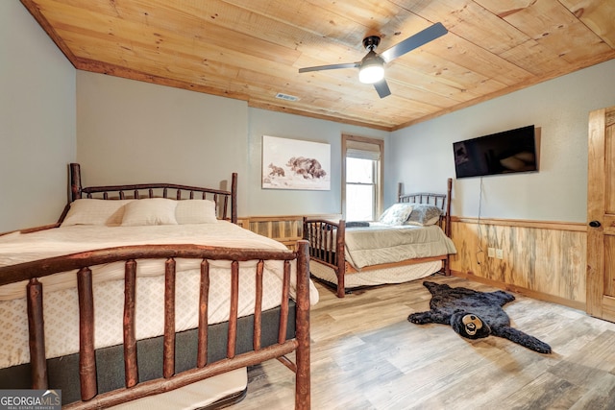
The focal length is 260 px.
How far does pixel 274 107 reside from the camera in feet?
12.1

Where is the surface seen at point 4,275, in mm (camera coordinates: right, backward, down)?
(-836, -711, 194)

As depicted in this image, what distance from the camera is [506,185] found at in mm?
3119

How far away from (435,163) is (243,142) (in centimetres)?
287

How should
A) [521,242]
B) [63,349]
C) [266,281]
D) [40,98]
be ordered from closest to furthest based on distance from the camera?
[63,349], [266,281], [40,98], [521,242]

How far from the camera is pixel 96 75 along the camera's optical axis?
2.65m

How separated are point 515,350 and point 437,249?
1730 mm

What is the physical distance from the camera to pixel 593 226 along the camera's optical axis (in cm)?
234

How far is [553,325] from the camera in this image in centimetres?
218

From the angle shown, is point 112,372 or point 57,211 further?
point 57,211

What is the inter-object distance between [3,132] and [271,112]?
267 cm

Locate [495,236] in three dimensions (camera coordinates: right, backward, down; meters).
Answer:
(2.34, -3.21, 0.40)

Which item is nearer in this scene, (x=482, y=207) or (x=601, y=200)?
(x=601, y=200)

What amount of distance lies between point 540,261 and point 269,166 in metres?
3.40

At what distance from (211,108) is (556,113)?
3.84 meters

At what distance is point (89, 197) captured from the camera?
2.63m

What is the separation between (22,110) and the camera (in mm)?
1778

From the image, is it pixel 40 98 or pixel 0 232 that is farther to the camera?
pixel 40 98

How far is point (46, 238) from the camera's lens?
56.5 inches

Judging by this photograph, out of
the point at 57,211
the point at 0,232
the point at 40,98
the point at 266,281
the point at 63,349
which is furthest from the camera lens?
the point at 57,211

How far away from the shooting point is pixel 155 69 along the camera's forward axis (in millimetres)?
2727

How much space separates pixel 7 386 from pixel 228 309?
0.66 meters

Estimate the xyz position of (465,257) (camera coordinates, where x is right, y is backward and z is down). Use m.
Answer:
(2.16, -3.53, 0.72)
